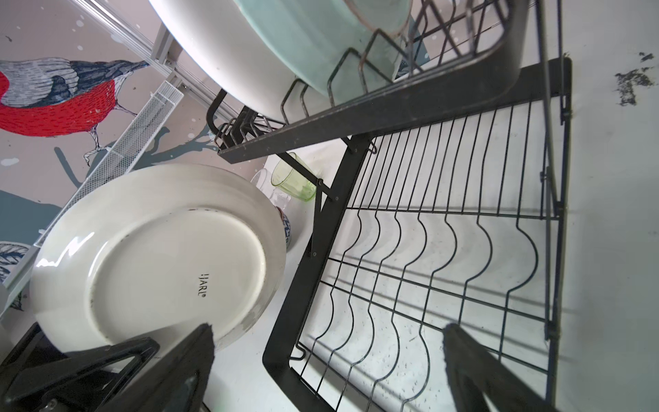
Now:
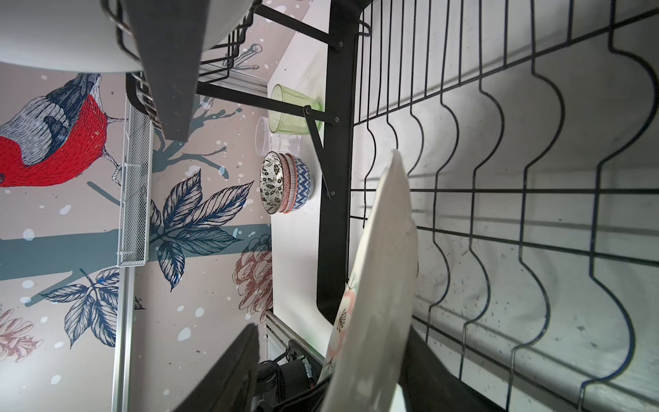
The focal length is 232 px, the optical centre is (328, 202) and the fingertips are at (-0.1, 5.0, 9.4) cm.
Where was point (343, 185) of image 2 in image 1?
[324, 251]
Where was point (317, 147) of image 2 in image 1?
[317, 211]
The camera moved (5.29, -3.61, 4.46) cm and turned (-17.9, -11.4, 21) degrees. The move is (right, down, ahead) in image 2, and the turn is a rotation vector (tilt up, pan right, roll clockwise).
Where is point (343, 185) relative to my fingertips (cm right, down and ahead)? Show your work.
In image 1: (324, 251)
Lens distortion: small
Corrected for the turn = (324, 251) rotated by (17.9, 11.4, -21) degrees = (374, 169)
Parallax in x = 374 - 343 = 31 px
Pixels from centre = 374 - 328 = 46 px
Depth = (focal length · move right - pixels from centre · move ahead) / parallax = (232 · 5.29 - 46 · 4.46) / 31 = (1227.28 - 205.16) / 31 = 1022.12 / 31 = 33.0 cm
Right of the camera ≈ 2.2 cm
Down from the camera ≈ -2.2 cm
From the fingertips = (right, down, depth) - fingertips = (2.2, -2.2, 33.0) - (-0.1, 5.0, 9.4) = (2.3, -7.2, 23.6) cm
Between the fingers? no
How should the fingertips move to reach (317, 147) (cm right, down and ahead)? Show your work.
In image 1: (317, 211)
Lens distortion: small
Corrected for the turn = (317, 211) rotated by (17.9, 11.4, -21) degrees = (354, 133)
Parallax in x = 354 - 317 = 37 px
Pixels from centre = 354 - 328 = 26 px
Depth = (focal length · move right - pixels from centre · move ahead) / parallax = (232 · 5.29 - 26 · 4.46) / 37 = (1227.28 - 115.96) / 37 = 1111.32 / 37 = 30.0 cm
Right of the camera ≈ -1.4 cm
Down from the camera ≈ -6.7 cm
From the fingertips = (right, down, depth) - fingertips = (-1.4, -6.7, 30.0) - (-0.1, 5.0, 9.4) = (-1.3, -11.7, 20.6) cm
Between the fingers? no
